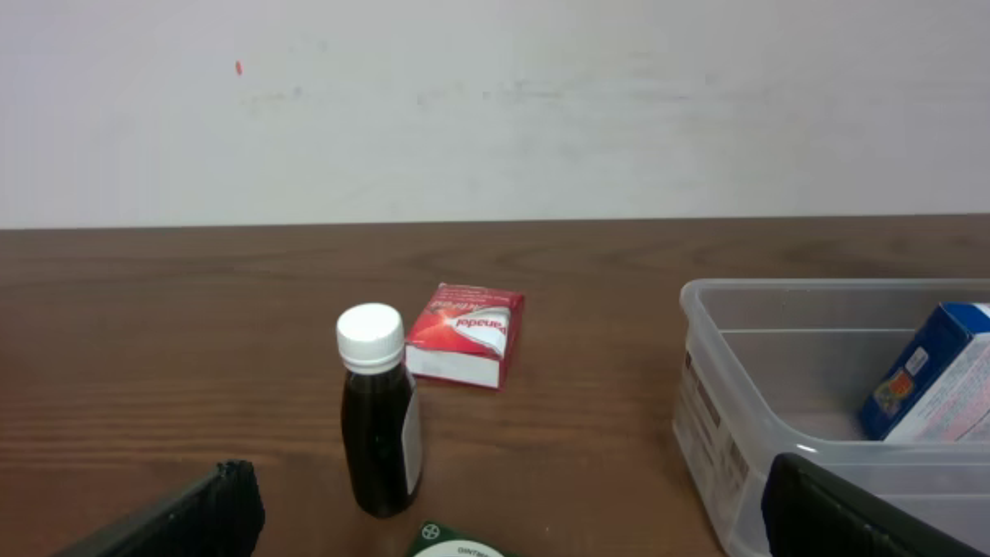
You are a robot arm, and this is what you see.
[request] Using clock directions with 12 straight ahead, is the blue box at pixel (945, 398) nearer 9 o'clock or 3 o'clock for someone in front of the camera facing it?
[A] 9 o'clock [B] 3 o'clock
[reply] A
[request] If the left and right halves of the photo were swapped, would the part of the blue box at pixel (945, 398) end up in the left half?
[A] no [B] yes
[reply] B
